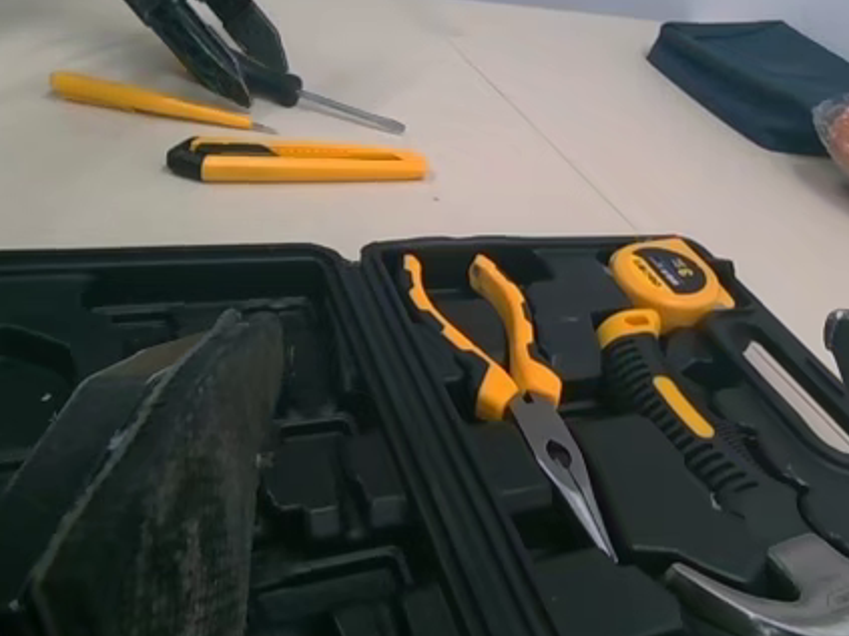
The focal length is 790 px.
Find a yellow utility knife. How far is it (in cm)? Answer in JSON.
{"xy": [205, 159], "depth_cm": 40.0}
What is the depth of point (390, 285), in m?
0.315
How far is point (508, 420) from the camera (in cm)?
27.8
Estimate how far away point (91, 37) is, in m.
0.504
